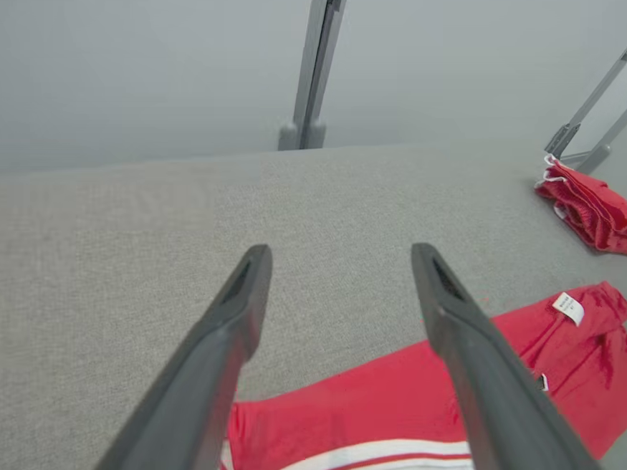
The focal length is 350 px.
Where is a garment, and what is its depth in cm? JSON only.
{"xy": [595, 210], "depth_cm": 47.8}
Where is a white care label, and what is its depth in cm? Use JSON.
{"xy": [566, 304], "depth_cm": 36.3}
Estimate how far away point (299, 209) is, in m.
0.393
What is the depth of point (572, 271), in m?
0.446
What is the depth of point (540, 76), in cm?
97.7
